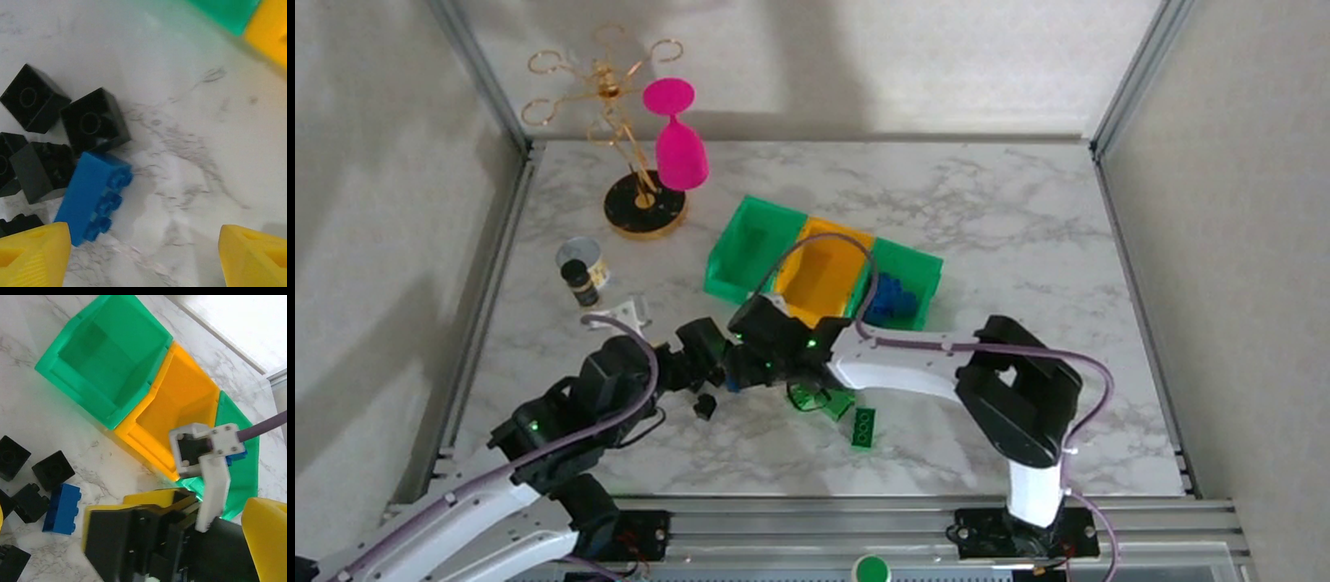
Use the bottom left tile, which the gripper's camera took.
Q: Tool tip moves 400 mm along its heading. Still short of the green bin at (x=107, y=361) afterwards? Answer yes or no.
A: No
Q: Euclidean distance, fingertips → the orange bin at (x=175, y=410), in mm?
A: 373 mm
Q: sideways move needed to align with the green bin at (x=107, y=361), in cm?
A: Left by 2.5 cm
